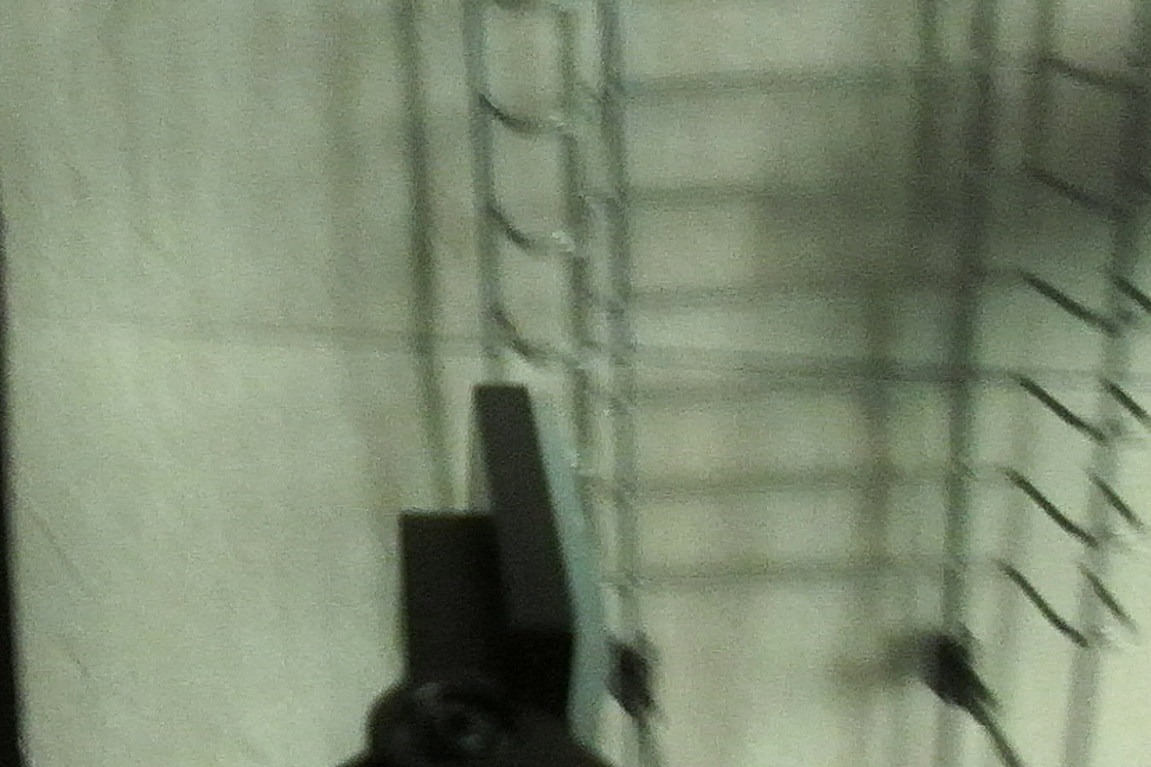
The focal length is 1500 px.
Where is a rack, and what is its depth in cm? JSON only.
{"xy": [773, 80], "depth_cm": 37.8}
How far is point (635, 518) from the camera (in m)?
0.422
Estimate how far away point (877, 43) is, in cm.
37.4
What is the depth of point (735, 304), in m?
0.399
